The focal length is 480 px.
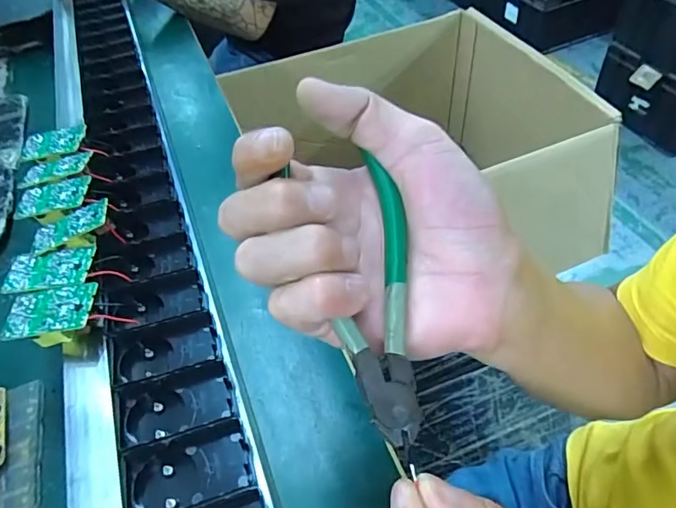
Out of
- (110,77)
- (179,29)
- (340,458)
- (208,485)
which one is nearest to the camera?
(208,485)

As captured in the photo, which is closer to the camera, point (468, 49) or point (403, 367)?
point (403, 367)

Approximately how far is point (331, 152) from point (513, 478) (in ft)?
2.26

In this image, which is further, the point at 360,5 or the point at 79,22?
the point at 360,5

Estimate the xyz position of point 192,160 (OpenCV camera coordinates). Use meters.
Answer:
(-0.177, -0.114, 0.584)

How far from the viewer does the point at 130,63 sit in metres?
0.60

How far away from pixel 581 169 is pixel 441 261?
0.50 m

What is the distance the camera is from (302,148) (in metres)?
0.95

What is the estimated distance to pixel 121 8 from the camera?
0.72 m

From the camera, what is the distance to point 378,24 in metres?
2.57

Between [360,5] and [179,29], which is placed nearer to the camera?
[179,29]

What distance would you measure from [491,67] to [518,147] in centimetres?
21.6

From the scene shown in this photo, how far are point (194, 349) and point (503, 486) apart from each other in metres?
0.32

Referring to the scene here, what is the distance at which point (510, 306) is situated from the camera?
0.21m

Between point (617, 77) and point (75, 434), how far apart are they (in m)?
2.01

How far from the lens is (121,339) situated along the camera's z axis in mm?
334

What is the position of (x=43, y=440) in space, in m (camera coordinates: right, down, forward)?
(-0.221, 0.140, 0.360)

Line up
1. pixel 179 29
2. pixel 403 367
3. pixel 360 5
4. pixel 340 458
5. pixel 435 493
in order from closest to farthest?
pixel 435 493 → pixel 403 367 → pixel 340 458 → pixel 179 29 → pixel 360 5

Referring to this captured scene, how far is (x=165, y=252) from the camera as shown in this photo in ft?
1.32

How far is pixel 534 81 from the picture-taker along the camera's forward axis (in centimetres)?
100.1

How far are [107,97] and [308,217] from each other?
476mm

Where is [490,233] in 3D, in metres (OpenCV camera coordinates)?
(0.065, -0.009, 0.205)

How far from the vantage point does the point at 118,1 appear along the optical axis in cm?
73.5
